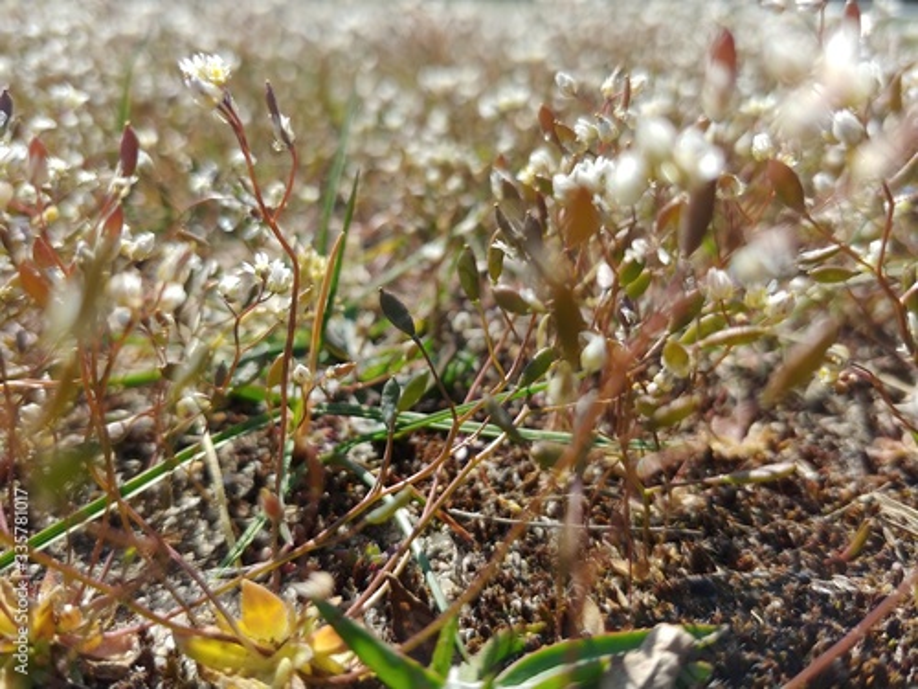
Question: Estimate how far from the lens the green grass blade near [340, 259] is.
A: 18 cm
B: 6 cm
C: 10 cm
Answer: A

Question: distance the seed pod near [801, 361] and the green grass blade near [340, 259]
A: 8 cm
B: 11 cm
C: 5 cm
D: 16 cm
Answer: A

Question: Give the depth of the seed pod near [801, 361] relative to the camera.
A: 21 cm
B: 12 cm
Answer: B

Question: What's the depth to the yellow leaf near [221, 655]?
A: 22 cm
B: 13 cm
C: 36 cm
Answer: B

